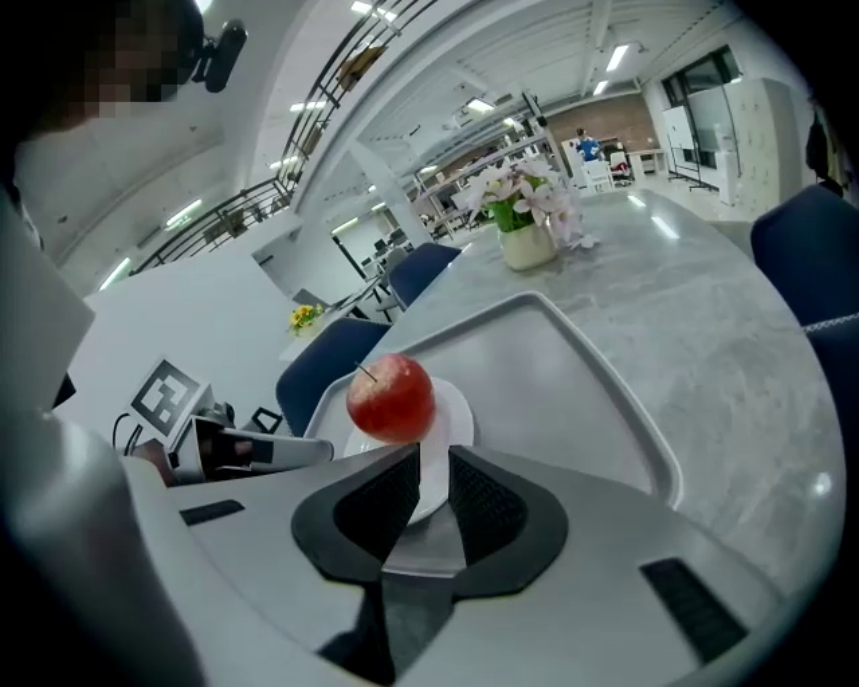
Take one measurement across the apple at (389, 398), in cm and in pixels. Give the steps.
Physical span: about 7.2 cm
Edge pixels: (346, 398), (434, 398)
Apparent span = 434 - 346 = 88 px
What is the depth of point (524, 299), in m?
0.244
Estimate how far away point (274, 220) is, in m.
2.963
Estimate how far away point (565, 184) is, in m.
0.237
